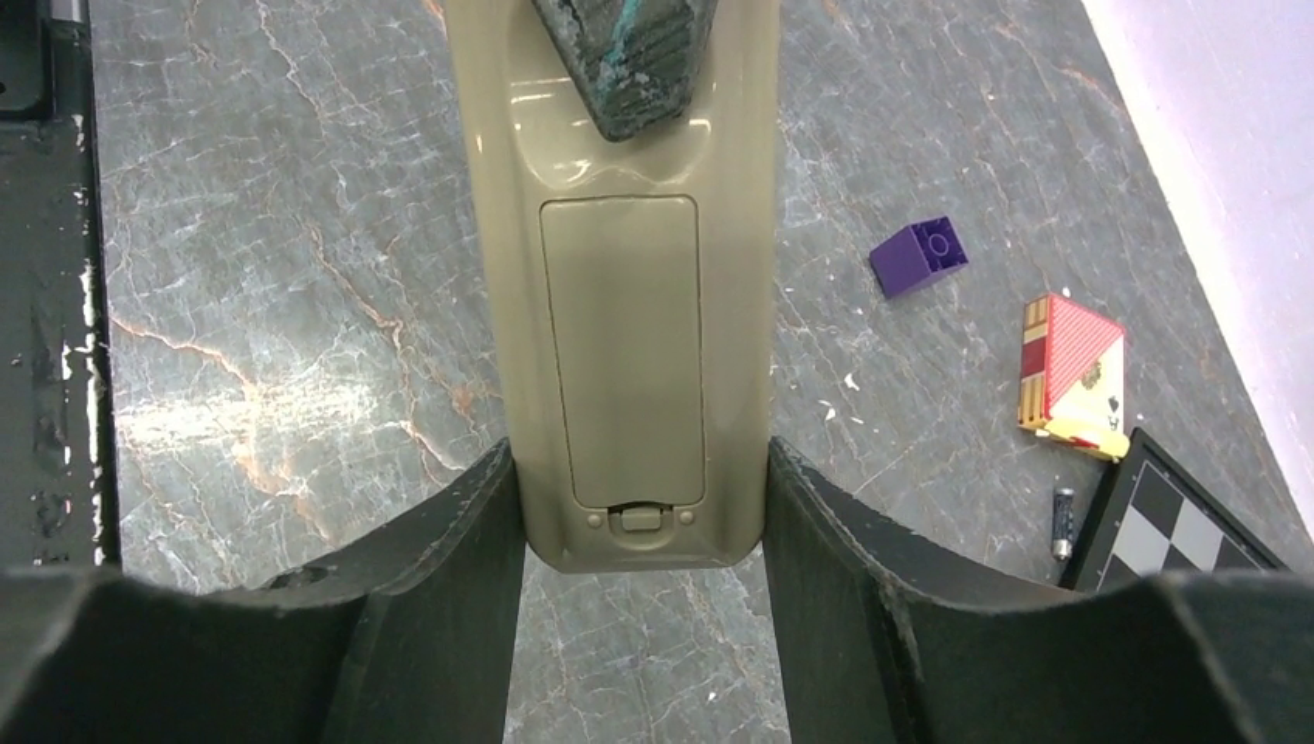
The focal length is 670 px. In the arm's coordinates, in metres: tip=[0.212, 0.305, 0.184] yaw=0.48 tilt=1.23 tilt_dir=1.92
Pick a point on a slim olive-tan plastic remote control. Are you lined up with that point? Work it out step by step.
Slim olive-tan plastic remote control: at (629, 169)
Going straight down, the gripper lands at: (646, 449)
Error right in the image ≈ -0.022 m
Error up in the image ≈ 0.029 m
Image right, in the arm's axes = (cos(yaw), sin(yaw)) = (cos(0.48), sin(0.48)) = (0.887, 0.462)
Image up, in the arm's axes = (-sin(yaw), cos(yaw)) = (-0.462, 0.887)
Move = error right × image right + error up × image up = -0.022 × (0.887, 0.462) + 0.029 × (-0.462, 0.887) = (-0.033, 0.016) m
Target = tip + move = (0.212, 0.305) + (-0.033, 0.016) = (0.179, 0.321) m
Length of the move = √((-0.033)² + 0.016²) = 0.037 m
Lined up (within 0.02 m)? 0.037 ≥ 0.02, so no
